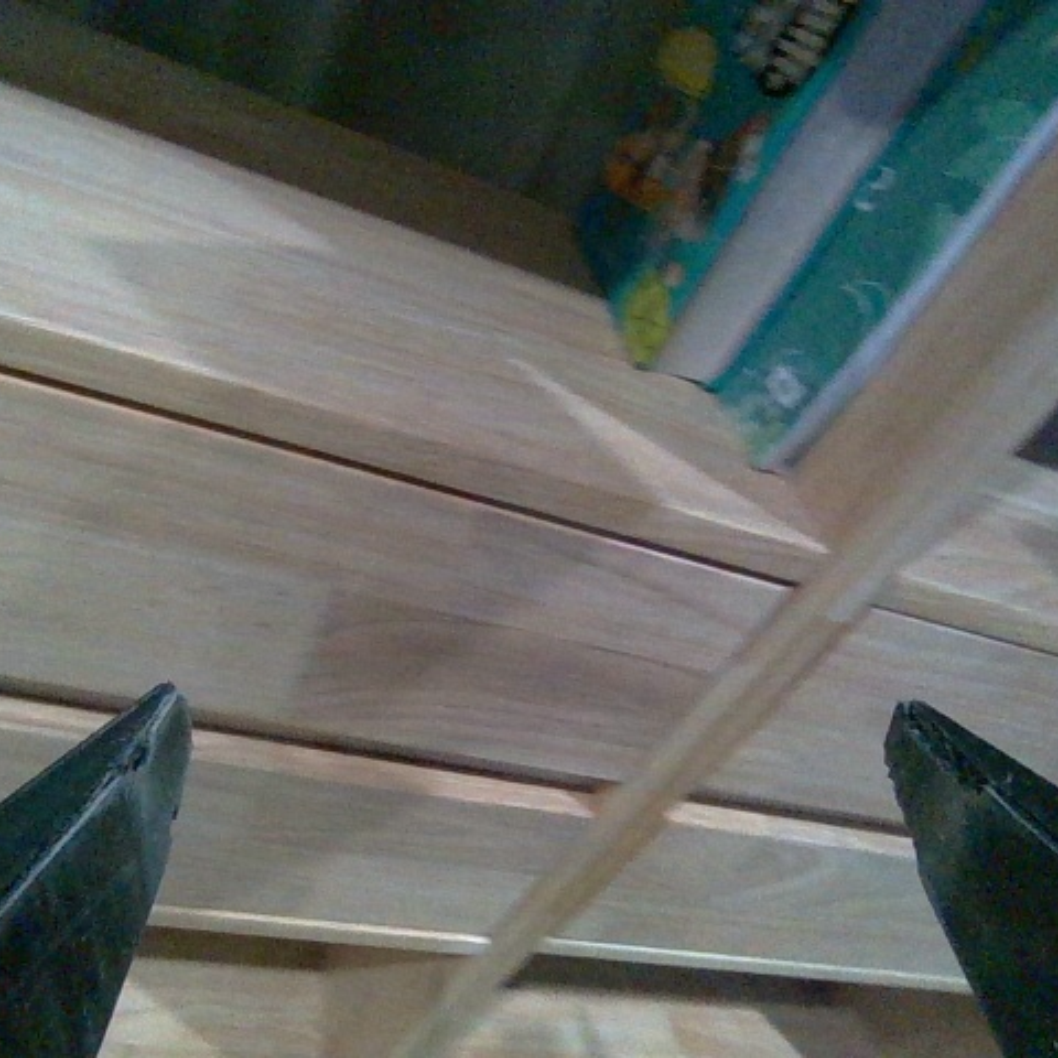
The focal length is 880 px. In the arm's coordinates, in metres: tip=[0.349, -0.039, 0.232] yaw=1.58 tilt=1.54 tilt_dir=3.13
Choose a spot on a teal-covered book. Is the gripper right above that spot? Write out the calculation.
Teal-covered book: at (999, 100)
Spot straight below the gripper: (344, 1027)
Gap right in the picture ≈ 0.142 m
Gap up in the picture ≈ 0.247 m
Picture right, in the arm's axes = (cos(yaw), sin(yaw)) = (cos(1.58), sin(1.58)) = (-0.009, 1.000)
Picture up, in the arm's axes = (-sin(yaw), cos(yaw)) = (-1.000, -0.009)
Move = gap right · picture right + gap up · picture up = 0.142 · (-0.009, 1.000) + 0.247 · (-1.000, -0.009) = (-0.248, 0.140) m
New position = tip + move = (0.349, -0.039) + (-0.248, 0.140) = (0.101, 0.101) m
Length of the move = √((-0.248)² + 0.140²) = 0.285 m
Lined up (within 0.02 m)? 0.285 ≥ 0.02, so no
